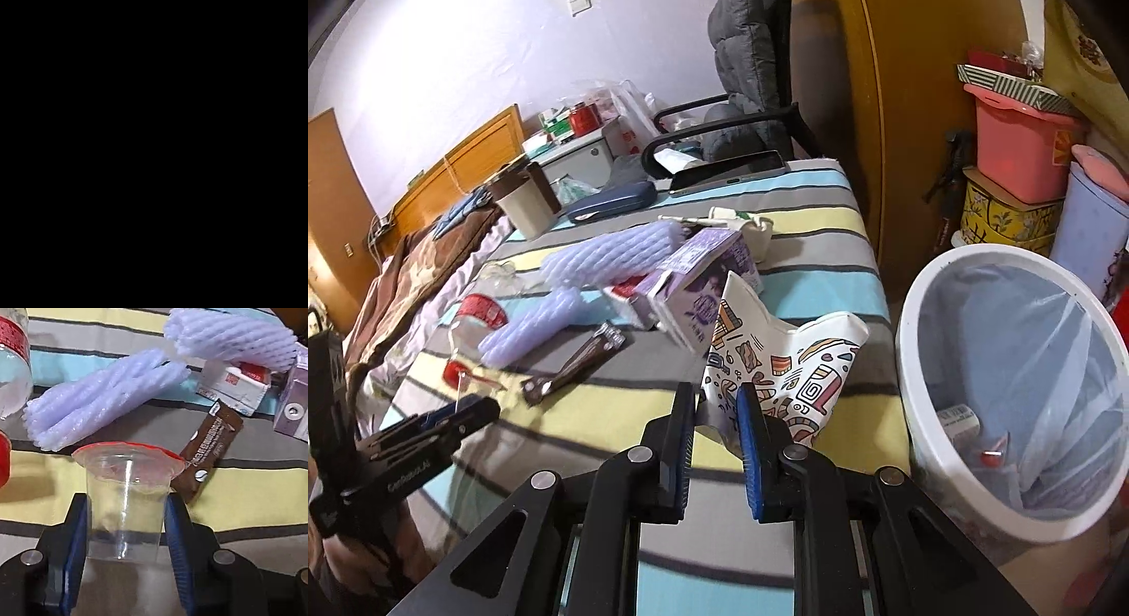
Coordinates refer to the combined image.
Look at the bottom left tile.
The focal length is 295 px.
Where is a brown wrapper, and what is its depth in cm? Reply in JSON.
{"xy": [210, 453], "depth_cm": 17.9}
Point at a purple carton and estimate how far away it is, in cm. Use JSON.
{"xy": [305, 396], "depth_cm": 18.8}
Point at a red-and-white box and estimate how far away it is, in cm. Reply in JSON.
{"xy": [238, 381], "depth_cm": 20.7}
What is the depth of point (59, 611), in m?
0.065
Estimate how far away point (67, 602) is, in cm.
6.8
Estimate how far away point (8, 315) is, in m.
0.157
